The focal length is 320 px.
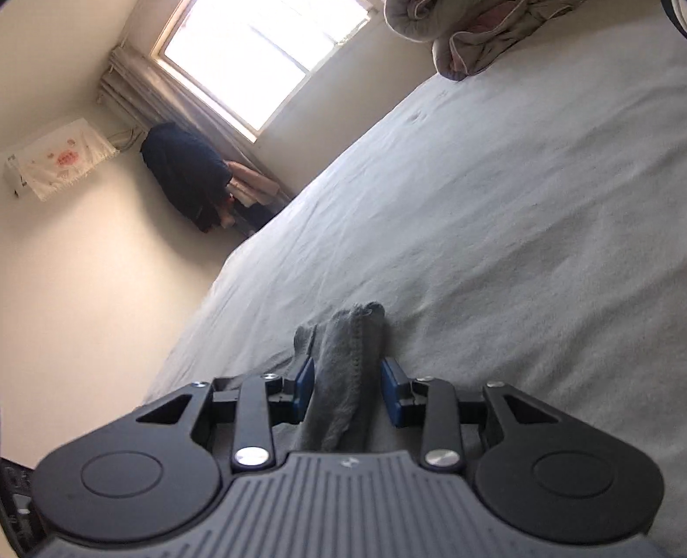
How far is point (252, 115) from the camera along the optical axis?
2.188 metres

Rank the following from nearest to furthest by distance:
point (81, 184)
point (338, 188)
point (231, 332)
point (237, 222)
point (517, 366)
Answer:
point (517, 366)
point (231, 332)
point (338, 188)
point (81, 184)
point (237, 222)

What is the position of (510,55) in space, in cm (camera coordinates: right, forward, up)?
(26.7, 37.7, 36.2)

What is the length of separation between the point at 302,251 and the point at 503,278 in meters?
0.394

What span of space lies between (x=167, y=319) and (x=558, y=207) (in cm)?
209.6

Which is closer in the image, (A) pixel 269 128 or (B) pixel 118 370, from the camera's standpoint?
(B) pixel 118 370

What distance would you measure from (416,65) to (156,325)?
7.397ft

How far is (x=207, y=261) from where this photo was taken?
2234 mm

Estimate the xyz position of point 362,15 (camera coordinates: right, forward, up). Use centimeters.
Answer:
(11.9, 160.6, 173.1)

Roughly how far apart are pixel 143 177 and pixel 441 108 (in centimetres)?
243.9

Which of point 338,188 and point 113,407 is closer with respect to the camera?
point 338,188

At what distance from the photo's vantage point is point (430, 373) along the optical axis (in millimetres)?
132

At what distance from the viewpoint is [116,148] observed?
1.895m

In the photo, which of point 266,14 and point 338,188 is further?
point 266,14

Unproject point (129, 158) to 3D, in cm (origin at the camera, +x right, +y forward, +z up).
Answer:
(-170.3, 204.6, 96.4)

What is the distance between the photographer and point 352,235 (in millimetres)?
353

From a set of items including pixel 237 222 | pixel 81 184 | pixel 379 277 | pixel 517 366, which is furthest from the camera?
pixel 237 222

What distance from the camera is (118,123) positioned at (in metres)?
1.991

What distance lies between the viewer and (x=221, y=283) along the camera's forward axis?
129.7cm

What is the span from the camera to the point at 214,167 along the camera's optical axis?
202.9 cm

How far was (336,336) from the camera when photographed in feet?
0.528

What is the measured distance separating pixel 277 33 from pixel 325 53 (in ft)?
1.252

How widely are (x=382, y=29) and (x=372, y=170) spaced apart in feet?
5.625
